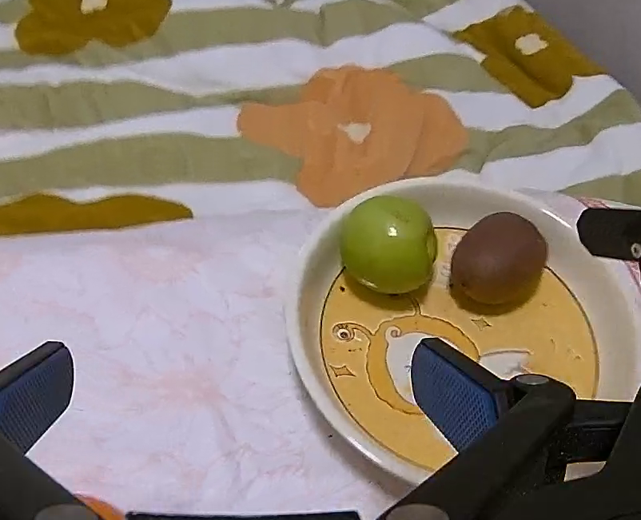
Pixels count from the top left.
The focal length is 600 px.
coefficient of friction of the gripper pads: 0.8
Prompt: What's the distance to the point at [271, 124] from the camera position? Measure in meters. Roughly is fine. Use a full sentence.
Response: The camera is separated from the point at [271, 124] by 0.71 m.

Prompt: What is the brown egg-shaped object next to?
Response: It is next to the round green fruit.

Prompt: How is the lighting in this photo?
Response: Fairly even and soft

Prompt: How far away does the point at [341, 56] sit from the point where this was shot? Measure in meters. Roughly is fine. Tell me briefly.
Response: The point at [341, 56] sits 0.80 m from the camera.

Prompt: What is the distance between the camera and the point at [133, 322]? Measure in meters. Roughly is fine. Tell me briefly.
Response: The point at [133, 322] is at a depth of 0.31 m.

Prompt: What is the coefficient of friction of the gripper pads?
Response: 0.8

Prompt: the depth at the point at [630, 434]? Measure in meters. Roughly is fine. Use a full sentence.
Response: Along the camera's viewing axis, the point at [630, 434] is 0.08 m out.

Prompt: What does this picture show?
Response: A robot gripper is held over a bed or table covered in patterned fabric, near a round dish holding a green apple-like fruit and a brown egg-shaped object.

